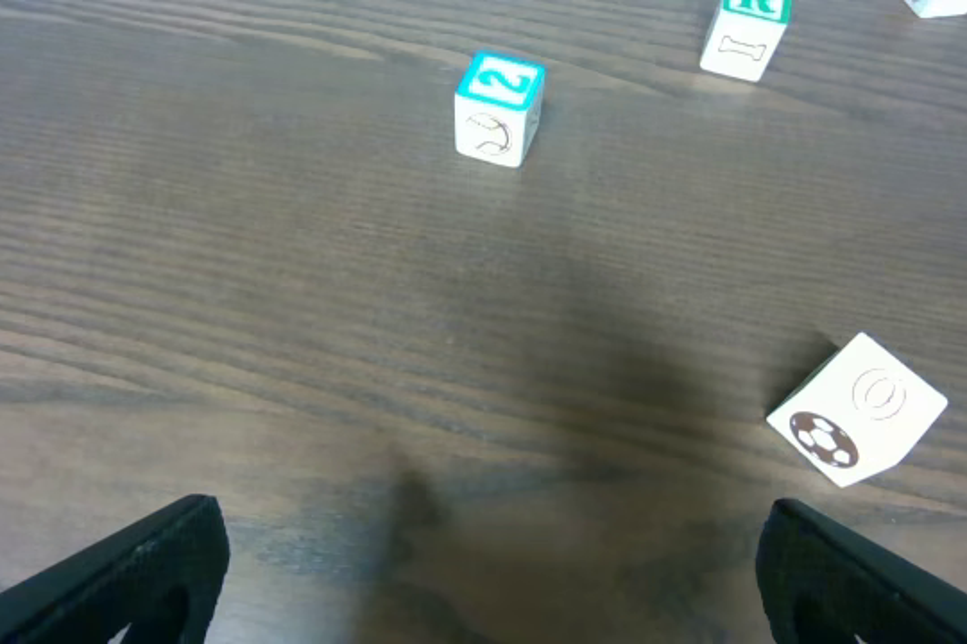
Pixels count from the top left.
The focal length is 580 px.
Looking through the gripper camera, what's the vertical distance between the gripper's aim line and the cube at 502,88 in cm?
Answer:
up: 5.5cm
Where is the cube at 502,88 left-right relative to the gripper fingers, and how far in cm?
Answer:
right: 0.6cm
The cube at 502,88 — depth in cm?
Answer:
22.4cm
